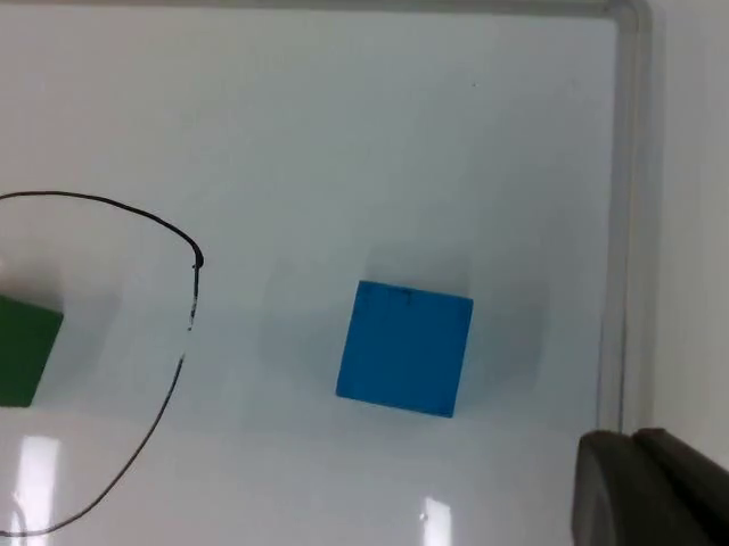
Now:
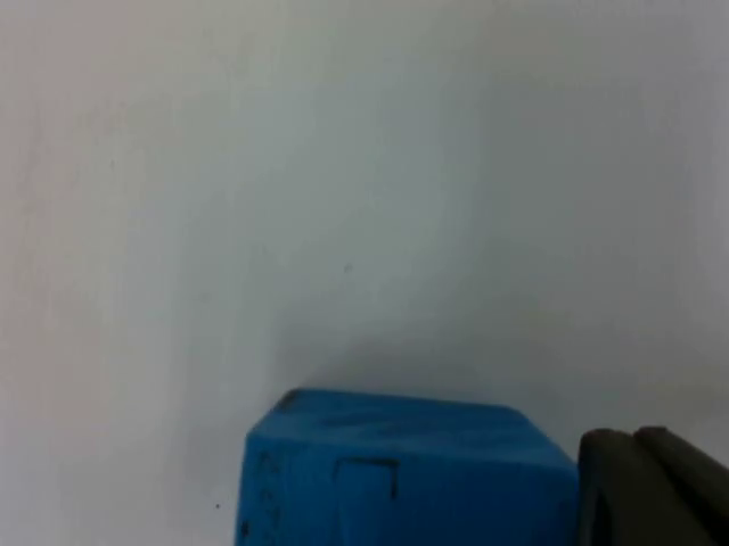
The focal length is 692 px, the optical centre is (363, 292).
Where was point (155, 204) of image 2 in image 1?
[323, 217]
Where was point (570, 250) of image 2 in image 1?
[505, 252]
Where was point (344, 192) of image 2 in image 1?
[407, 219]
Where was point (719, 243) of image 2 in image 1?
[571, 254]
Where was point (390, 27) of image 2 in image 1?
[434, 152]
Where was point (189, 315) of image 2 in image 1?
[332, 266]
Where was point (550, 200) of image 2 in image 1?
[498, 230]
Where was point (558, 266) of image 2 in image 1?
[499, 258]
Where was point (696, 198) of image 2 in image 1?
[562, 234]
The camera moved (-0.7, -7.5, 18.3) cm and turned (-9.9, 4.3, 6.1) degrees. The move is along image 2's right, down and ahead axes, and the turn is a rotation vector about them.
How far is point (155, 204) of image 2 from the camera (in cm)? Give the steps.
In image 1: (323, 217)
Lens distortion: small
With the camera's turn undone = (323, 217) rotated by (9.9, -4.3, -6.1) degrees = (254, 99)
Shift in y = 99 - 204 = -105 px
Pixels from centre = 99 - 292 = -193 px
Depth = (focal length * move down - pixels from centre * move ahead) / shift = (692 * (-7.5) - (-193) * 18.3) / (-105) = (-5190 - (-3531.9)) / (-105) = -1658.1 / (-105) = 15.8 cm
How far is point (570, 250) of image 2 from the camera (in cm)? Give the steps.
In image 1: (505, 252)
Lens distortion: small
With the camera's turn undone = (505, 252) rotated by (9.9, -4.3, -6.1) degrees = (443, 119)
Shift in y = 119 - 250 = -131 px
Pixels from centre = 119 - 292 = -173 px
Depth = (focal length * move down - pixels from centre * move ahead) / shift = (692 * (-7.5) - (-173) * 18.3) / (-131) = (-5190 - (-3165.9)) / (-131) = -2024.1 / (-131) = 15.5 cm
